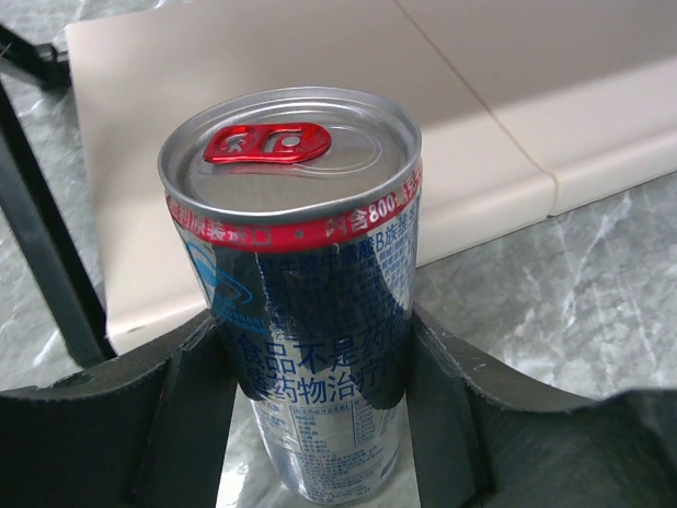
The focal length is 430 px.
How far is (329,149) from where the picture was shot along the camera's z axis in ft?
0.28

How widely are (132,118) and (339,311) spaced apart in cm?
22.0

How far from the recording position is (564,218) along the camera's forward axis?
0.25 m

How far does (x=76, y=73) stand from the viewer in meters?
0.27

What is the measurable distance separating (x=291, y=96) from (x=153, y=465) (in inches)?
3.20

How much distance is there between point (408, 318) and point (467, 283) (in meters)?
0.12

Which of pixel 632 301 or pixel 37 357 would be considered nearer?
pixel 37 357

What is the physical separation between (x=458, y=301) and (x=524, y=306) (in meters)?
0.03

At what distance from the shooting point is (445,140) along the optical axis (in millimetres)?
245

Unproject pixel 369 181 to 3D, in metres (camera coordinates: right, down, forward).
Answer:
(0.006, -0.013, 0.078)

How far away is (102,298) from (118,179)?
6.7cm

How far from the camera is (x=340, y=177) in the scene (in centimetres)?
7.9

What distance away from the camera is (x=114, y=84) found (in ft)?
0.86

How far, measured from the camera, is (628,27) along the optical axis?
0.31 metres

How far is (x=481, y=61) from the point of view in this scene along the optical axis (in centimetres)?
28.5

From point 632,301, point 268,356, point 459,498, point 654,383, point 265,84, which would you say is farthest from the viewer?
point 265,84

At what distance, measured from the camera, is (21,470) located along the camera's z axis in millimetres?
49

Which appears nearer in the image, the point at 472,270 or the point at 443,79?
the point at 472,270

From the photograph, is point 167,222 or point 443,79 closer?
point 167,222

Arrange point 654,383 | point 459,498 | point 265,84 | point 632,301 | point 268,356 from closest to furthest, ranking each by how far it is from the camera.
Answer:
point 459,498 < point 268,356 < point 654,383 < point 632,301 < point 265,84

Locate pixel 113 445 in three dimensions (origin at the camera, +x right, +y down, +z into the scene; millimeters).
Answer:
(-33, 28, 62)

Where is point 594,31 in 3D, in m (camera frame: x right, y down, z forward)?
(0.185, -0.161, 0.307)

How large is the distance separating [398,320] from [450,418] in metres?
0.03
